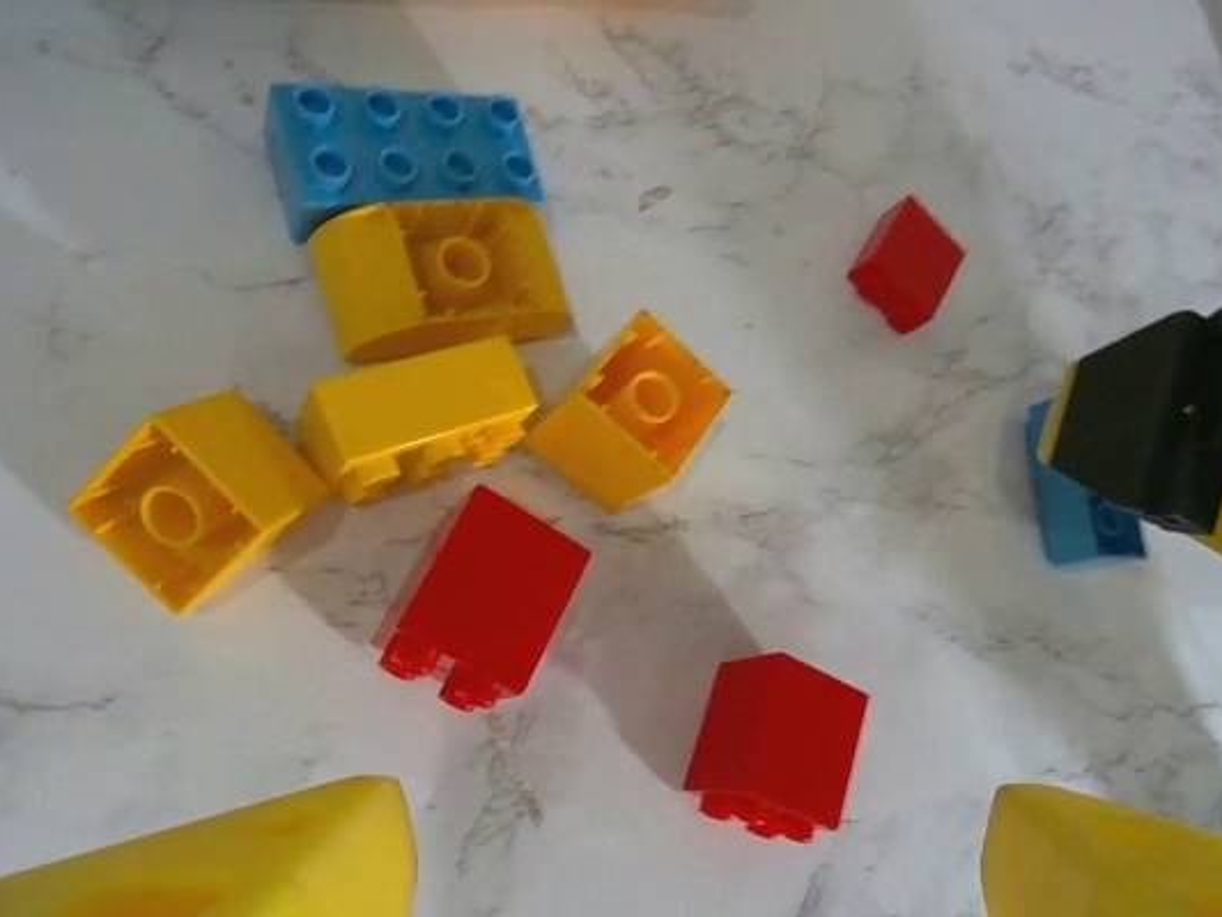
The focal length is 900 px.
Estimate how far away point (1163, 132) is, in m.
0.458
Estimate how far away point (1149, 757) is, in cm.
35.1
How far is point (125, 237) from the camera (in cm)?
20.6
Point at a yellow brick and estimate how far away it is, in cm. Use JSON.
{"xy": [384, 424], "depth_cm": 19.6}
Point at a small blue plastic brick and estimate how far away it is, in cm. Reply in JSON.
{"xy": [350, 148], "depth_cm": 21.6}
